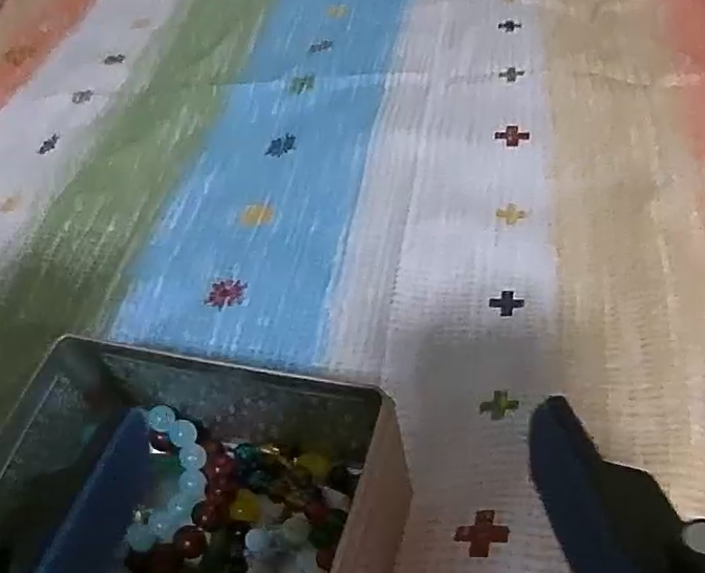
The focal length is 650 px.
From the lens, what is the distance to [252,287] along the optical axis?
33.2 centimetres

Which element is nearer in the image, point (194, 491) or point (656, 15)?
point (194, 491)

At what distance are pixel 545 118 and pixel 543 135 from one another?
0.02m

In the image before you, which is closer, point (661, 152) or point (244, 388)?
point (244, 388)

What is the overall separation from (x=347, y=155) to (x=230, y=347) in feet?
0.46

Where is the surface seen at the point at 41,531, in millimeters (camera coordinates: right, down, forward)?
(-42, 34, 76)

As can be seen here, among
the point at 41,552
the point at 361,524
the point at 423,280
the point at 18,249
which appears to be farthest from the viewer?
the point at 18,249

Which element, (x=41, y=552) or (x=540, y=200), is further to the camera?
(x=540, y=200)

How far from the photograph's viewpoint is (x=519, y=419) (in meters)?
0.26

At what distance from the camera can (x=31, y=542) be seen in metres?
0.07

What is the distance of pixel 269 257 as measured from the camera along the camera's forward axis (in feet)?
1.12

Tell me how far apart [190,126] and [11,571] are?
394 millimetres

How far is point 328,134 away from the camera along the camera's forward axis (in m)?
0.40

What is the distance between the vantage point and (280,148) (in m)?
0.40

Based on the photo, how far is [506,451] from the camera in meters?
0.25

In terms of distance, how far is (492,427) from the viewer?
0.842 feet

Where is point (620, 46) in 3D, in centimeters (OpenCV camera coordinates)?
(18.8, -16.6, 40.2)

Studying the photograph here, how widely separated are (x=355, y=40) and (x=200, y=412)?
1.035ft

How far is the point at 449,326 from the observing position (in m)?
0.30

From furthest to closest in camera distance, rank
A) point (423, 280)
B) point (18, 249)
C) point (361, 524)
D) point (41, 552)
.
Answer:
point (18, 249) > point (423, 280) > point (361, 524) > point (41, 552)

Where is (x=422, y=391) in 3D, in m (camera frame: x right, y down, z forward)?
(0.030, 0.046, 0.277)

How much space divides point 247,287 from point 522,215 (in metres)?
0.15
